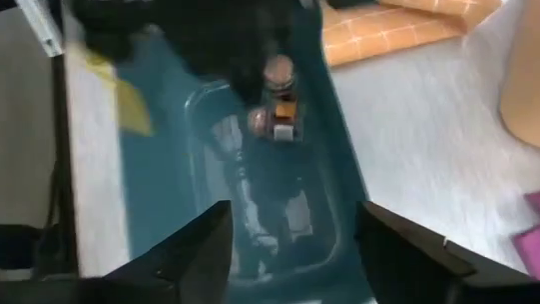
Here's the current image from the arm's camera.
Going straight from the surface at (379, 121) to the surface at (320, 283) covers 18.4 centimetres.
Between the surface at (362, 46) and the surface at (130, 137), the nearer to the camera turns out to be the surface at (130, 137).
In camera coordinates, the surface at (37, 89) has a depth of 146.1 centimetres.
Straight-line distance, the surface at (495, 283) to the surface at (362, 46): 35.4 centimetres.
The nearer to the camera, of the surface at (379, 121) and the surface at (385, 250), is the surface at (385, 250).
